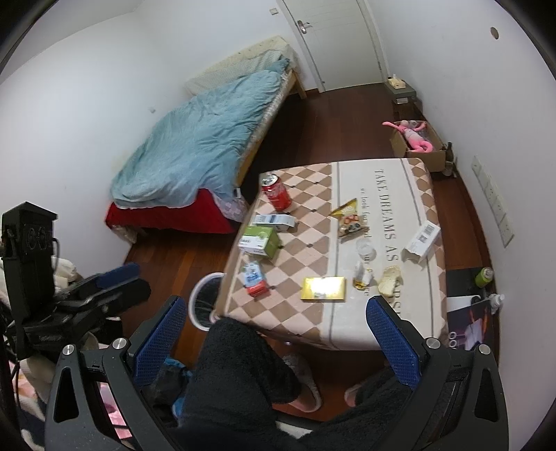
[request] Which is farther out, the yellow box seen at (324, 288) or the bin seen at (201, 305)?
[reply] bin
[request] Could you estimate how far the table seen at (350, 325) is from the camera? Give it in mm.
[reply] 451
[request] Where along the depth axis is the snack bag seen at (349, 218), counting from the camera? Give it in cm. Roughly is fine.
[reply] 55
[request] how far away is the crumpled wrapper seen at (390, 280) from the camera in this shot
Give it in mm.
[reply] 452
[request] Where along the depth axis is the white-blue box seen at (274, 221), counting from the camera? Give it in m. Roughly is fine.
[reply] 0.62
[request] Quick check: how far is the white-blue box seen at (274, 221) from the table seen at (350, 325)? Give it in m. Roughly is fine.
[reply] 0.35
